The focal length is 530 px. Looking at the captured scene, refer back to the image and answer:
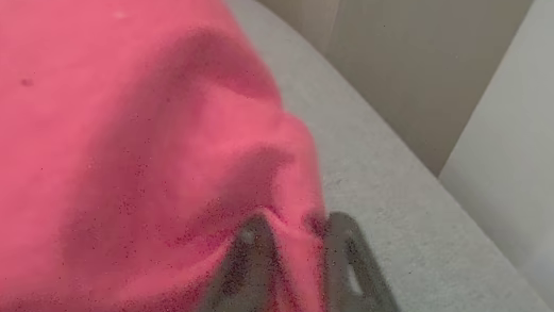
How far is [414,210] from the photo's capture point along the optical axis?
0.237 metres

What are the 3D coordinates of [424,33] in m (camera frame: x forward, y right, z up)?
(0.459, 0.128, 0.106)

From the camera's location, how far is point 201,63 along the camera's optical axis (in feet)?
0.331

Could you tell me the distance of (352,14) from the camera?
403 millimetres

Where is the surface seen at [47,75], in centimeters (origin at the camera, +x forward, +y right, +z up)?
(10.3, -4.4, 1.5)

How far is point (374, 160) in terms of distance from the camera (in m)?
0.257

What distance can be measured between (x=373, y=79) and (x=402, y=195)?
23.7 cm

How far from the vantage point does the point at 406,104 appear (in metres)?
0.515

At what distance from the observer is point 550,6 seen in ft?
1.620

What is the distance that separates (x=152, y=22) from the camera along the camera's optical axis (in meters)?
0.101

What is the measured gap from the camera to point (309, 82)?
304mm

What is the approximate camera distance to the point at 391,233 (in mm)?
221

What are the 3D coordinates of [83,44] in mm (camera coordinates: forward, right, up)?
(103, -37, 21)

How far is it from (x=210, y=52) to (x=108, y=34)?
0.065ft
